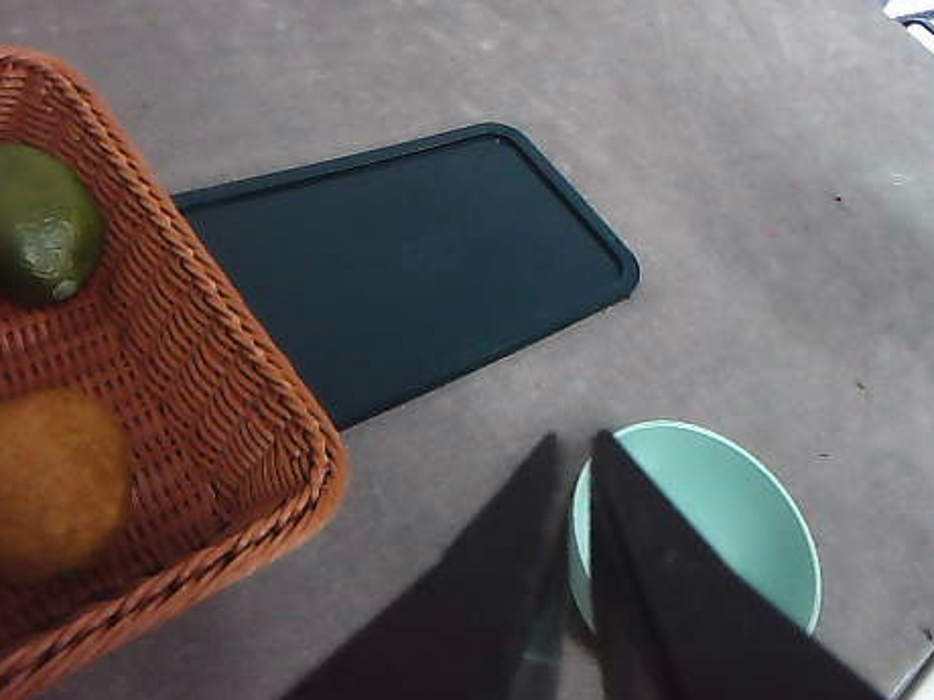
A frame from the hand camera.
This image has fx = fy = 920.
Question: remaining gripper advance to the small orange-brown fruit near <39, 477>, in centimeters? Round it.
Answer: About 17 cm, forward only.

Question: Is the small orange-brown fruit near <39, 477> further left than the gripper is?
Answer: Yes

